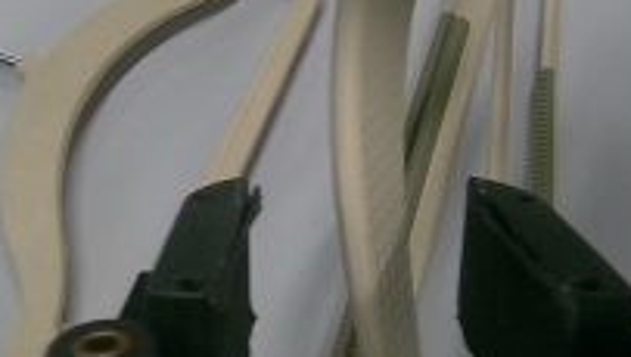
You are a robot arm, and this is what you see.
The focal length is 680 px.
> Is pixel (156,209) more than 11 centimeters from where the picture was taken? Reply YES or NO.
YES
> Quick one: depth of pixel (377,4)? (Unit: centimeters)
9.5 centimeters
> Quick one: pixel (197,206) nearer the lens than pixel (458,82)? Reply YES or NO.
YES
> Pixel (567,7) — depth? (Unit: centimeters)
25.1 centimeters
> How far does the camera sit from pixel (26,63)? (Unit: centimeters)
21.3 centimeters
> Give an estimate of the distance between pixel (206,221) and pixel (567,7). (Unit: centimeters)
20.4 centimeters
> What's the depth of pixel (206,221) in this frame? (Unit: centimeters)
9.1 centimeters
